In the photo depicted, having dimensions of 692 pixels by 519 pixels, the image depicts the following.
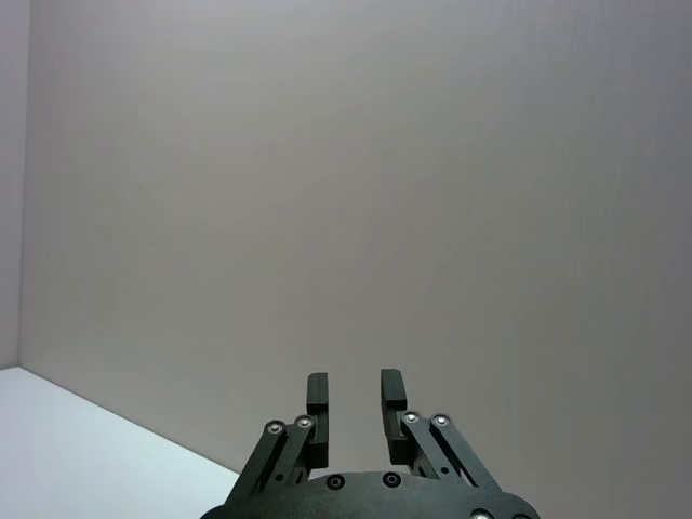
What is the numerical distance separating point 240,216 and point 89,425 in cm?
34.2

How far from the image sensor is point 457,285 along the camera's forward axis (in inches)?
14.72

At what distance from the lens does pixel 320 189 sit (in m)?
0.43

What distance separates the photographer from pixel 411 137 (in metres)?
0.39

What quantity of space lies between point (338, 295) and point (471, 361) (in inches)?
5.58

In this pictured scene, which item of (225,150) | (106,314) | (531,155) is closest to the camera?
(531,155)

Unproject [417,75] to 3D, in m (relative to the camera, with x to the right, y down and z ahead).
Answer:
(0.067, -0.166, 0.380)

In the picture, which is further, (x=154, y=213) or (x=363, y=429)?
(x=154, y=213)

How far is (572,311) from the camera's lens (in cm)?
33.1

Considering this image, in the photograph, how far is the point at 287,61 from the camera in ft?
1.45

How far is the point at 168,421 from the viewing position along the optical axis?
55.1cm

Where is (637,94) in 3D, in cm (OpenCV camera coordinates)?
(21.1, -11.9, 30.3)

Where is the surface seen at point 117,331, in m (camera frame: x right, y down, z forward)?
(-0.316, 0.100, 0.591)

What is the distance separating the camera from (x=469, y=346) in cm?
37.1

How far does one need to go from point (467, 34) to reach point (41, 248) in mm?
688

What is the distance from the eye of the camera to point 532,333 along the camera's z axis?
346 mm

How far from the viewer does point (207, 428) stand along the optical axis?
0.52 metres

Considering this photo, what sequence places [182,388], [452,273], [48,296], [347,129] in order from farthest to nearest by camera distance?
[48,296] > [182,388] > [347,129] > [452,273]

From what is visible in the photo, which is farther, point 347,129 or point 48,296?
point 48,296

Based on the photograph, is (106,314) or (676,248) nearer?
(676,248)

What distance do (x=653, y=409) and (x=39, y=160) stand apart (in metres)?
0.83

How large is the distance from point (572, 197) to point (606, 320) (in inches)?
3.83

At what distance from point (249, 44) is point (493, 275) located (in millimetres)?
351
